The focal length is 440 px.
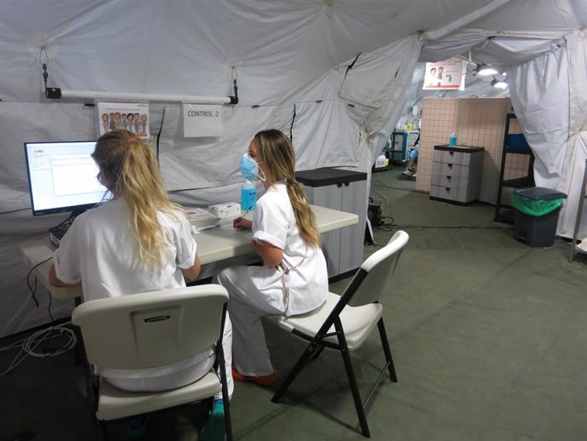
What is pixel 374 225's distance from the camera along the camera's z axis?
4844mm

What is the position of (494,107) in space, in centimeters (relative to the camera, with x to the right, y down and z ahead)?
(259, -145, 568)

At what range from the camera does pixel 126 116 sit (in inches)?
95.7

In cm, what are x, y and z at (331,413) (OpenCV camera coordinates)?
(17, 86, 197)

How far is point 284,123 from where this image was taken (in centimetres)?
333

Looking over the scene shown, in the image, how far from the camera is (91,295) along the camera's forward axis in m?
1.36

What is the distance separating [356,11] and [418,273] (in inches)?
79.1

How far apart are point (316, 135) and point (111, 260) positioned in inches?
98.9

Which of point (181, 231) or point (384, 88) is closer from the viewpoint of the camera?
point (181, 231)

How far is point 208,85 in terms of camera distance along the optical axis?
277 centimetres

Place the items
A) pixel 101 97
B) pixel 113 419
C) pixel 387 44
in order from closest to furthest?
pixel 113 419 → pixel 101 97 → pixel 387 44

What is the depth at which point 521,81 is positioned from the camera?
14.8ft

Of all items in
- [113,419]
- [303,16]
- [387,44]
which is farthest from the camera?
[387,44]

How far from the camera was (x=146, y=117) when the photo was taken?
251 cm

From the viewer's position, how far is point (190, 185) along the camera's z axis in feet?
9.42

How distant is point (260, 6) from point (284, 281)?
157 centimetres

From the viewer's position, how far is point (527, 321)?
110 inches

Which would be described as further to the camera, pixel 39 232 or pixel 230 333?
pixel 39 232

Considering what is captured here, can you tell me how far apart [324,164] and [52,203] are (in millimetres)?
2191

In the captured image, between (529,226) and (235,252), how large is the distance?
3.33 meters

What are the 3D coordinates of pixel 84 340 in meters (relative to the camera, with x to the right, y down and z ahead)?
(-0.57, 0.33, 1.21)

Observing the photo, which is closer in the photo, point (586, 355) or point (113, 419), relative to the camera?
point (113, 419)

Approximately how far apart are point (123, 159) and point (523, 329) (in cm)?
250
